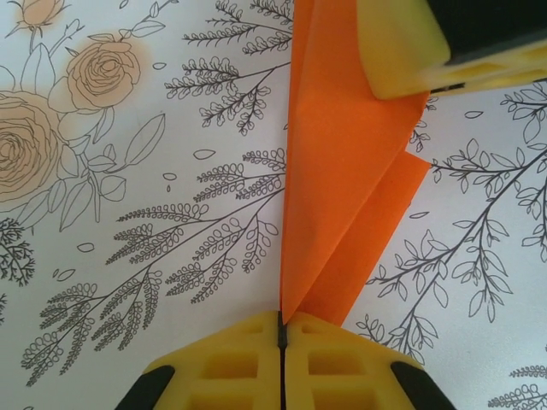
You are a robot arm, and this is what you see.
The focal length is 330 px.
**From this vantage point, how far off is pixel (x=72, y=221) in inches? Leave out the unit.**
4.2

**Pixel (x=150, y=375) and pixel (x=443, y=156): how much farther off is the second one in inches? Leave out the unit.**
1.7

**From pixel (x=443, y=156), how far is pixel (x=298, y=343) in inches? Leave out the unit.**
2.9

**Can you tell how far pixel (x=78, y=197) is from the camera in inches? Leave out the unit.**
4.3

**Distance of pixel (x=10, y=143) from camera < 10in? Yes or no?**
Yes

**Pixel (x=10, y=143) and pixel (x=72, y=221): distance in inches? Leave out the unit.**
1.5

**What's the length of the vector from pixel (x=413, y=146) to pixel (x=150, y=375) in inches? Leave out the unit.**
3.7

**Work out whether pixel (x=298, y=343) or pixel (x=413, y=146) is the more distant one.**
pixel (x=413, y=146)

